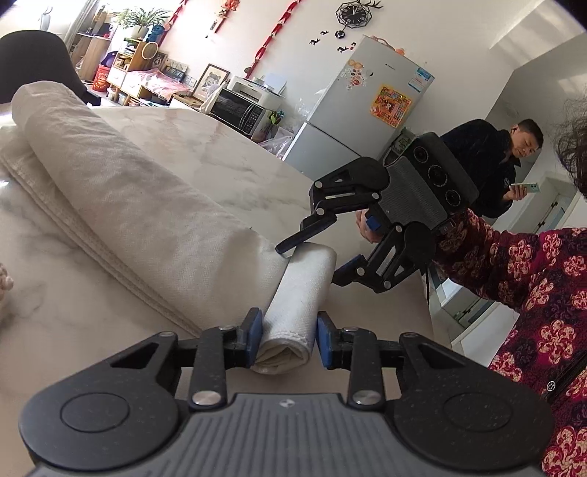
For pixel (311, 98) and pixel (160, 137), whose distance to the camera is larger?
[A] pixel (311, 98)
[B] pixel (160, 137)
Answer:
A
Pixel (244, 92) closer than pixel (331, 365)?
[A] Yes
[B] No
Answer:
B
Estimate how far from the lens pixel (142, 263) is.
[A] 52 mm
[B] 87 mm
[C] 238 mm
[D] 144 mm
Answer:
D
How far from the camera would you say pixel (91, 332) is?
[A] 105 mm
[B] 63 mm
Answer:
A
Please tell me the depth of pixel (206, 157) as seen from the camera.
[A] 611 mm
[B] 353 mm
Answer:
B
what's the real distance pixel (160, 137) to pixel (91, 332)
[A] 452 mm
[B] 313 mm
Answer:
B
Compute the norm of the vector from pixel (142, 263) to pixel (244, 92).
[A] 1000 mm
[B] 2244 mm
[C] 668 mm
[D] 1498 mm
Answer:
B
